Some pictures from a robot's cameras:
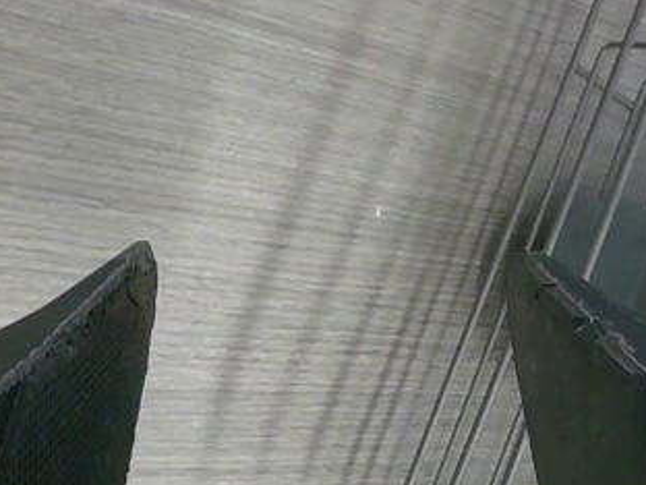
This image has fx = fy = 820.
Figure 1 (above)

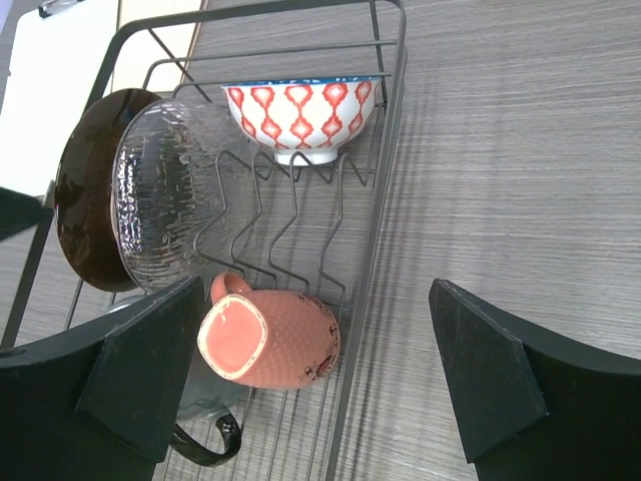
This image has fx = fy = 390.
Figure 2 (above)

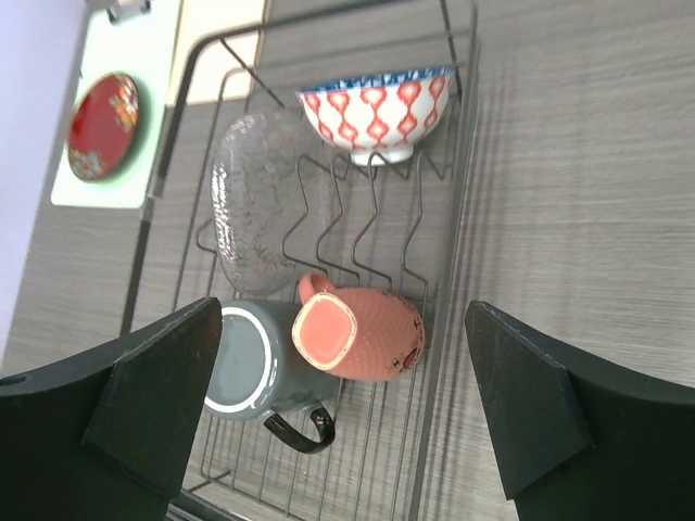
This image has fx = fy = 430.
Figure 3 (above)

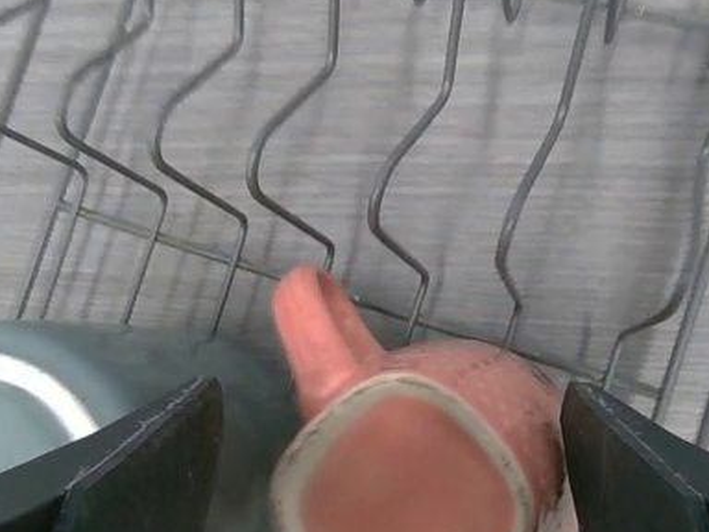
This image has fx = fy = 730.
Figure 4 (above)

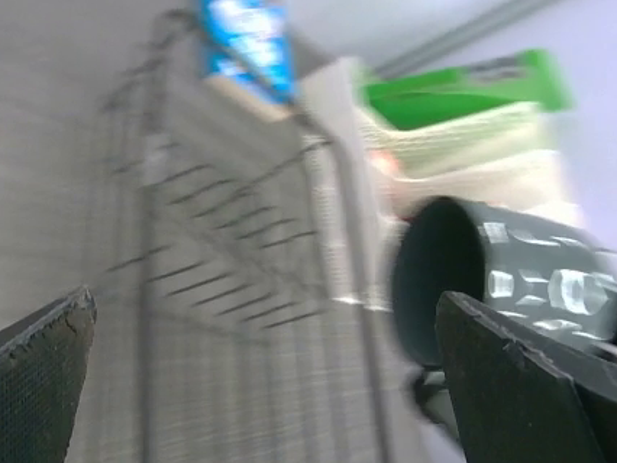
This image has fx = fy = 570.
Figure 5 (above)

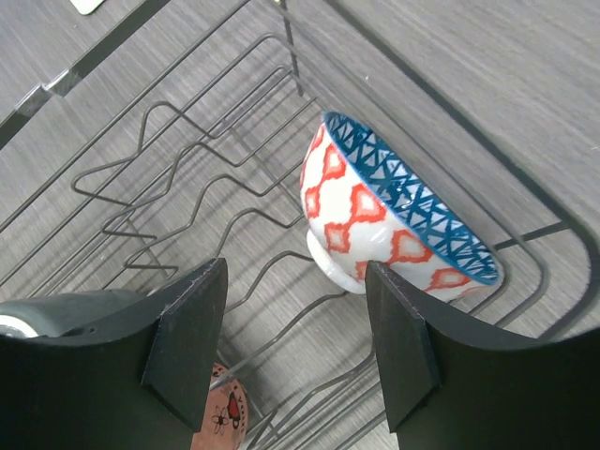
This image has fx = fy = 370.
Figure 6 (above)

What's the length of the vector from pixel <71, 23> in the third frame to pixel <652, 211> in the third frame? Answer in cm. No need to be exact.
I'd say 88 centimetres.

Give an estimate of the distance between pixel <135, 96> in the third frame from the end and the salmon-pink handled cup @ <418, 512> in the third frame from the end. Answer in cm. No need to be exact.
Close to 21 centimetres.

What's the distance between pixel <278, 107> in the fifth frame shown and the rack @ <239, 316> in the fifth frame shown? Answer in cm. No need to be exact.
Just about 29 centimetres.

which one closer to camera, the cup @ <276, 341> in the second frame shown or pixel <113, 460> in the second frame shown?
I'd say pixel <113, 460> in the second frame shown.

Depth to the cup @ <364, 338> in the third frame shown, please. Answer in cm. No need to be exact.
The camera is 25 centimetres from the cup @ <364, 338> in the third frame shown.

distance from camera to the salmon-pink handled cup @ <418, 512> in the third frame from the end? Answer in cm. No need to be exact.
The depth is 13 centimetres.

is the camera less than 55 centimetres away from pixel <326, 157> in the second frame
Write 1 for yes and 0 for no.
1

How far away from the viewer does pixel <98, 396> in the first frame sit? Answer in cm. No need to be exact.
Somewhere near 11 centimetres.

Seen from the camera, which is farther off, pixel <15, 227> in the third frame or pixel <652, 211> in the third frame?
I think pixel <15, 227> in the third frame.

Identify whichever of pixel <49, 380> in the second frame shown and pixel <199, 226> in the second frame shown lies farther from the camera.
It's pixel <199, 226> in the second frame shown.

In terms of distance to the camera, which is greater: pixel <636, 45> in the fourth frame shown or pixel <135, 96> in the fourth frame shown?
I'd go with pixel <135, 96> in the fourth frame shown.

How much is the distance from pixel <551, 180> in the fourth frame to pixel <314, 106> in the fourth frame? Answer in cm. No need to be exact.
Around 9 centimetres.

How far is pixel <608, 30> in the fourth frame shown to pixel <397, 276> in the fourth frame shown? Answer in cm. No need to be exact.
Somewhere around 11 centimetres.

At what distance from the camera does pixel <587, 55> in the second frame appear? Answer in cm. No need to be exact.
Somewhere near 30 centimetres.

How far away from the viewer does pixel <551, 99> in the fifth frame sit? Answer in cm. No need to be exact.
It's roughly 81 centimetres from the lens.

